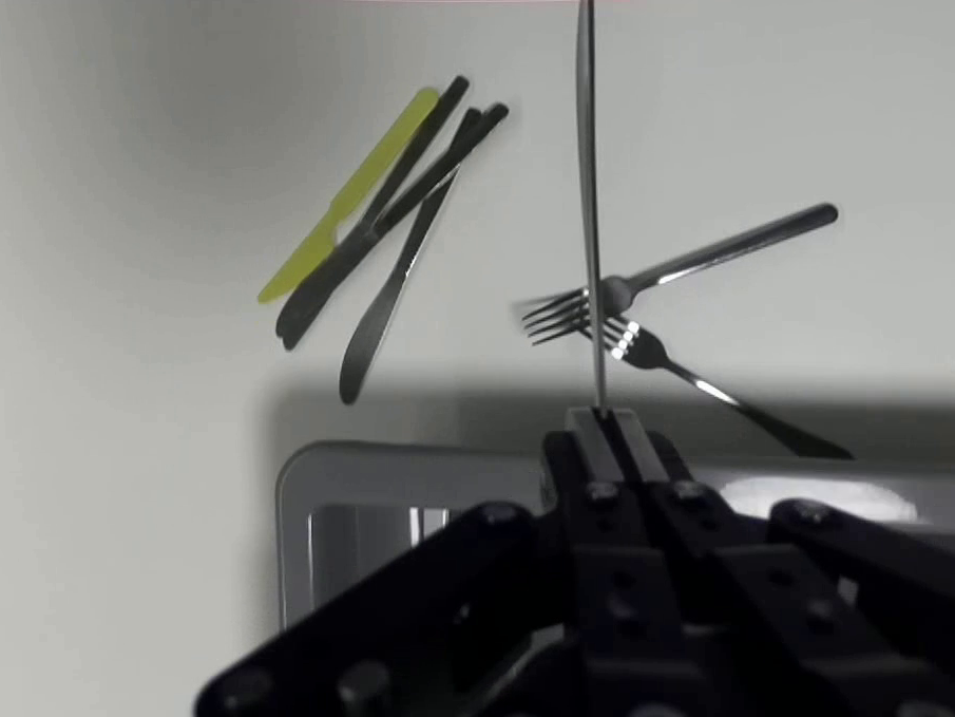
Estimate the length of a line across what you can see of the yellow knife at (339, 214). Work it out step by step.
Real size: about 17.6 cm
Edges: (273, 300), (436, 91)
Size in pixels = sqrt((436 - 273)^2 + (300 - 91)^2) = 265 px
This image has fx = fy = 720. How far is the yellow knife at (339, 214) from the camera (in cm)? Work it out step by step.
Distance from the camera = focal length * real size / size in pixels = 720 * 17.6 / 265 = 47.8 cm
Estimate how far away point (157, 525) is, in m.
0.525
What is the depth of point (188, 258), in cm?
50.1
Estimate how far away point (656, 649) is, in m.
0.083
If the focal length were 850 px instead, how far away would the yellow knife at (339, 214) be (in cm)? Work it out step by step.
Distance from the camera = focal length * real size / size in pixels = 850 * 17.6 / 265 = 56.5 cm
